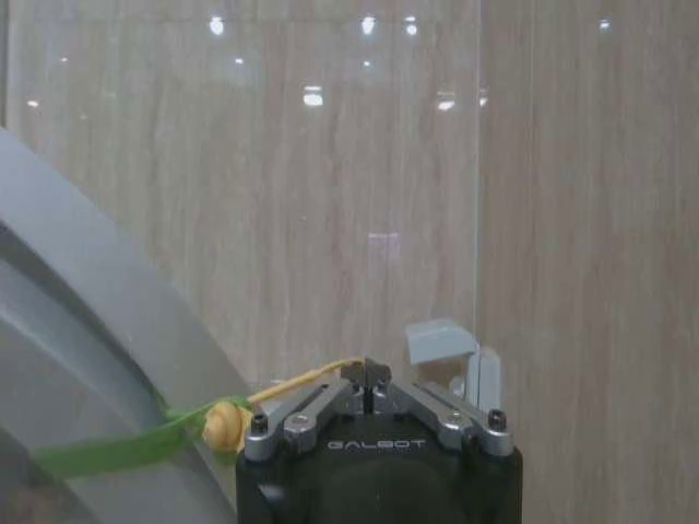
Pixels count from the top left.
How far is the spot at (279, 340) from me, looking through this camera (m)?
Approximately 0.746 m
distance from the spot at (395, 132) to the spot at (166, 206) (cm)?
Approximately 49.9 cm
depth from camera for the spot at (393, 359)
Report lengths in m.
Approximately 0.736 m
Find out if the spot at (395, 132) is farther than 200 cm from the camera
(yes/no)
No
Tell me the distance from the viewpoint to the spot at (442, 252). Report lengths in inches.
Approximately 29.2 in
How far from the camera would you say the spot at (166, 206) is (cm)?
Approximately 74.6 cm
